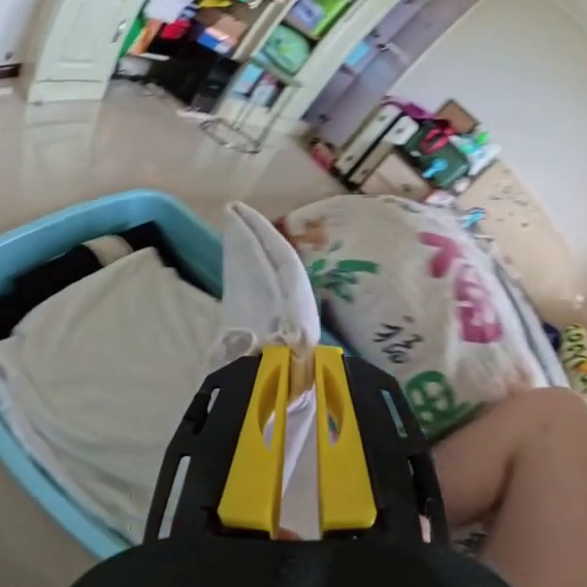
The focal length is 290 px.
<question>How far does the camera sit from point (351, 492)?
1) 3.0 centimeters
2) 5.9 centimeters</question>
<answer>2</answer>
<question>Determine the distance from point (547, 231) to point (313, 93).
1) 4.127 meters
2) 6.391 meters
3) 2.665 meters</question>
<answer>3</answer>
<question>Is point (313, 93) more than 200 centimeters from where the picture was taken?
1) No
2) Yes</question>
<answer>2</answer>
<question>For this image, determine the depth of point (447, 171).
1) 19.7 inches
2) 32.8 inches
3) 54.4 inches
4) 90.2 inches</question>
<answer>4</answer>
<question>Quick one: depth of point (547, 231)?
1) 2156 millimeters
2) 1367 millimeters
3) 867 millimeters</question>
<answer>1</answer>
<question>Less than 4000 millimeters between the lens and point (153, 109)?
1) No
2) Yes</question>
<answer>2</answer>
